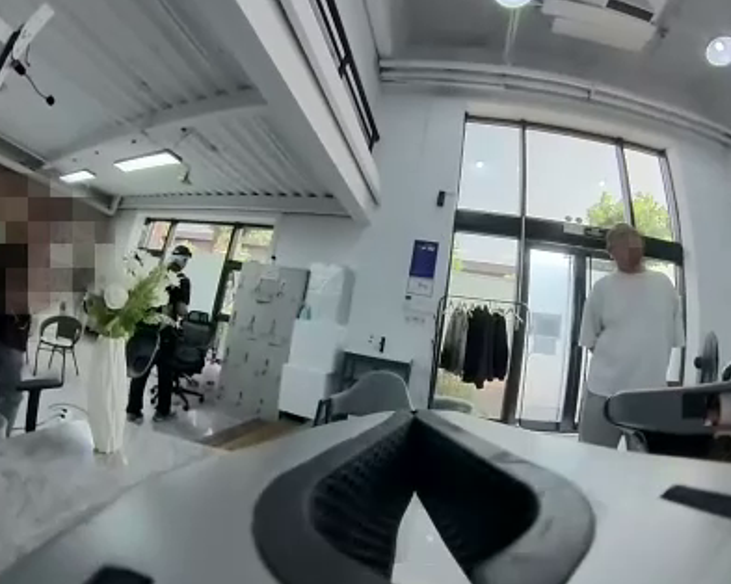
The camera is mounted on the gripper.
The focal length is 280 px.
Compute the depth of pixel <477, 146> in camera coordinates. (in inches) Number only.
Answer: 143.4
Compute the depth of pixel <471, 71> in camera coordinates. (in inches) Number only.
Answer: 126.5
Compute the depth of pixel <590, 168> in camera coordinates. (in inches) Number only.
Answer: 126.4
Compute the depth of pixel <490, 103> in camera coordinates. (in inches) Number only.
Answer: 136.8
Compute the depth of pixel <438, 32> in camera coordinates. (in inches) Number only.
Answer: 133.1
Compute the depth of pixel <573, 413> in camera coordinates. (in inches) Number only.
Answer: 111.1
